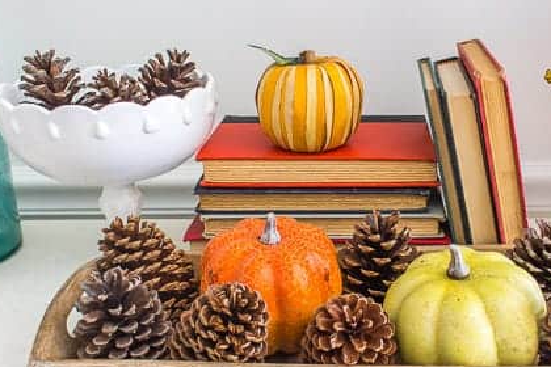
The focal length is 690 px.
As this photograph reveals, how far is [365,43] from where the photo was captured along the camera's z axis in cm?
89

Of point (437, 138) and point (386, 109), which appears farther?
point (386, 109)

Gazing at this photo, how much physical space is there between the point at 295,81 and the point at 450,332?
31 cm

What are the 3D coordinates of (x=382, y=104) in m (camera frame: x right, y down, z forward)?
(0.14, -0.11, 0.91)

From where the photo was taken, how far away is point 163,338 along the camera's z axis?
1.70 feet

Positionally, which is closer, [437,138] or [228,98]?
[437,138]

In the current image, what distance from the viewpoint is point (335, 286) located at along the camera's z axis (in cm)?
56

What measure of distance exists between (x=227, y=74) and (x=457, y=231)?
39 cm

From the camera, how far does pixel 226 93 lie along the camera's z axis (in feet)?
3.05

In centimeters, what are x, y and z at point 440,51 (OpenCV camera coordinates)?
(21, -17, 88)

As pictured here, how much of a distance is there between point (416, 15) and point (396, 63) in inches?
2.6

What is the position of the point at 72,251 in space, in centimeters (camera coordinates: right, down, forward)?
(-24, 8, 84)

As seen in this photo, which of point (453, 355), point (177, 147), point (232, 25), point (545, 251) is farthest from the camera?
point (232, 25)

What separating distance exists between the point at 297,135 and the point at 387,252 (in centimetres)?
17

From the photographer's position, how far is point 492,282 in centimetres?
50

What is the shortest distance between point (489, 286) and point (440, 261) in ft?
0.17

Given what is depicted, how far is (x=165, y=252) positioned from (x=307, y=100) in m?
0.21

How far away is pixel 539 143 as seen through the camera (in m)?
0.92

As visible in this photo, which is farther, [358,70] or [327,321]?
[358,70]

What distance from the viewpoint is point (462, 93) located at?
0.63 meters

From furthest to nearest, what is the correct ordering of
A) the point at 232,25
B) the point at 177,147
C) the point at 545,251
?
the point at 232,25 > the point at 177,147 > the point at 545,251

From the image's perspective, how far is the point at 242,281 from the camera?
0.54 metres

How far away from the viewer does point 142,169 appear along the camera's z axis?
690 millimetres
